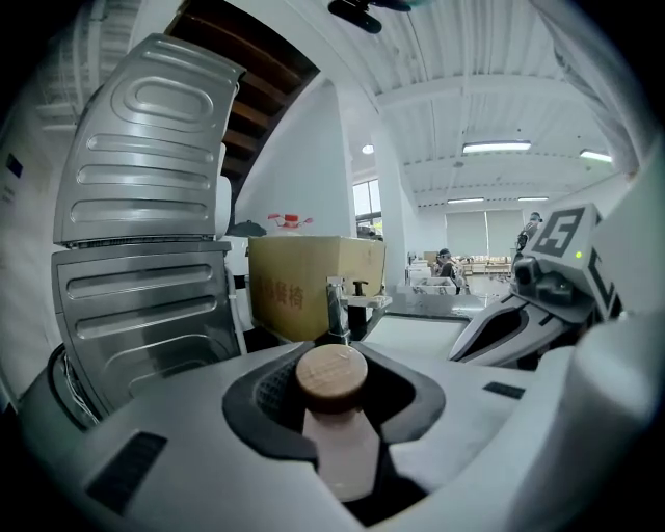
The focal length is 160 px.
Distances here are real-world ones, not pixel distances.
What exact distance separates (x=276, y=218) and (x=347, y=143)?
2.917 feet

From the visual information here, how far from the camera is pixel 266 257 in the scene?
0.67 meters

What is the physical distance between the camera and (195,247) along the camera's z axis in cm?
36.0

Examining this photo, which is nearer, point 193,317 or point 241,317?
point 193,317

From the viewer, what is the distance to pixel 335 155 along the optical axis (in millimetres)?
1049

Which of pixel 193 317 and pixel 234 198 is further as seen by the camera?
pixel 234 198

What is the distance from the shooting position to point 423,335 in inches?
16.97

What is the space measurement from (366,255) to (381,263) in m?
0.27

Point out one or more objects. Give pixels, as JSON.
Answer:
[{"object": "small pale bottle", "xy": [337, 447]}]

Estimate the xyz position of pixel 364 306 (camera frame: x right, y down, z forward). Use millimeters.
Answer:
(81, 102, 394)

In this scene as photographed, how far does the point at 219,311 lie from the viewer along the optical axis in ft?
1.37

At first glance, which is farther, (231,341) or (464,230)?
(464,230)

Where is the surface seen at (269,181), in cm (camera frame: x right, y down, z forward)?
(-65.7, -89.0, 145.7)

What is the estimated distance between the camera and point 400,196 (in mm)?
1607

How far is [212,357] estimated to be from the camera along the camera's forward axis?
37.7 centimetres

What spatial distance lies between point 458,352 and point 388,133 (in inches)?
92.16

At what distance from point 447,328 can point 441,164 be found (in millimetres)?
3522

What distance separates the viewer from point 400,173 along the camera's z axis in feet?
9.12
